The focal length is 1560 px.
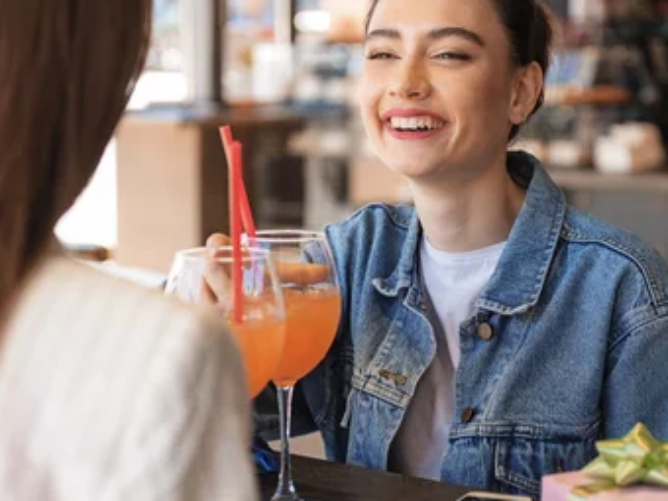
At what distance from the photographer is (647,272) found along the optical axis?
1.89 meters

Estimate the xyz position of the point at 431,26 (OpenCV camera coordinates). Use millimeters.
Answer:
(126, -290, 2014)

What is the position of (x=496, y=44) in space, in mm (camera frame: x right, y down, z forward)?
(213, -272, 2047)

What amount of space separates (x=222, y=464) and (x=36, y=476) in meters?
0.11

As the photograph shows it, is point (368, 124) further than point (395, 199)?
No

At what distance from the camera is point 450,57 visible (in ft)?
6.60

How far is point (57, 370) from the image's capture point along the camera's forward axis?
2.89ft

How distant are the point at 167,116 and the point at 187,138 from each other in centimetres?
15

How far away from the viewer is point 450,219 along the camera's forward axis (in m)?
2.02

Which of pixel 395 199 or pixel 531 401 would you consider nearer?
pixel 531 401

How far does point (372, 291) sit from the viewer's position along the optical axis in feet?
6.57

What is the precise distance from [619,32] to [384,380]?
467 centimetres

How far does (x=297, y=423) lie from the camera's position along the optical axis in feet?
6.60

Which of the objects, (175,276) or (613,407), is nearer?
(175,276)

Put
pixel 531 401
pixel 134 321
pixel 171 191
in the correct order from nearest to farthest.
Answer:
1. pixel 134 321
2. pixel 531 401
3. pixel 171 191

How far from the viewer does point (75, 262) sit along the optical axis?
943mm

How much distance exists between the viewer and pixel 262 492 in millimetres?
1638

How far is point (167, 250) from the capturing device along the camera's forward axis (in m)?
7.61

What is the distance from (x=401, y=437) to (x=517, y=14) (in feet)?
1.95

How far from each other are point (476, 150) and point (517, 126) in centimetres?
17

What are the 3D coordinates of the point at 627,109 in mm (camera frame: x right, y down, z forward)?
(1188, -572, 6280)

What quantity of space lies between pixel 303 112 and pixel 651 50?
2499 mm

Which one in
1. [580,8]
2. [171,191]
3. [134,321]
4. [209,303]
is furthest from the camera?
[171,191]
